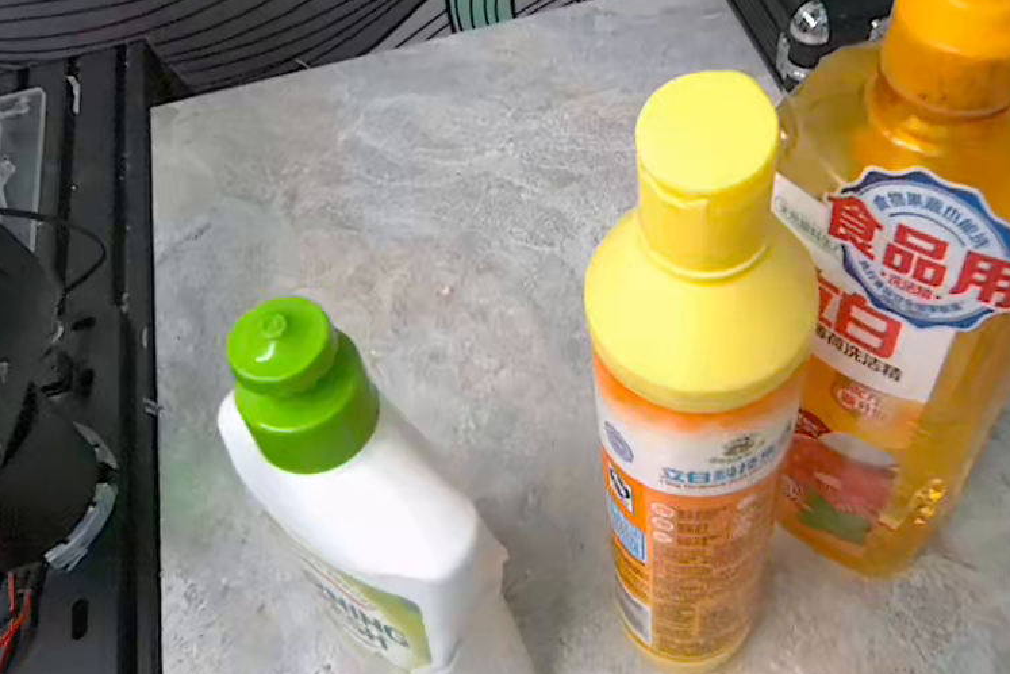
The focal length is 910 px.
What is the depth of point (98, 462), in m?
0.39
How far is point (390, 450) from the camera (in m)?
0.23
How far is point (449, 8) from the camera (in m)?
0.63
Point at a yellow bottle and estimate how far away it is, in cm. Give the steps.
Location: (703, 279)
Edge pixels: (595, 372), (799, 372)
Size in pixels = 799 - 595 = 204 px
Real size ~ 4.5 cm
Distance from the camera = focal length * real size / size in pixels = 910 * 4.5 / 204 = 20.1 cm
